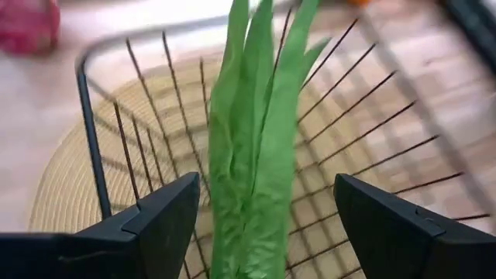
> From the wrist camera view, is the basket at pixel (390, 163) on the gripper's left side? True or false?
false
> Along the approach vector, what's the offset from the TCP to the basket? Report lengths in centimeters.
Estimated 20.0 cm.
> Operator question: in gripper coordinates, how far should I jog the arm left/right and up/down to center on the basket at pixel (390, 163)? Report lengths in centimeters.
The gripper should go 17.3 cm right and 8.3 cm down.
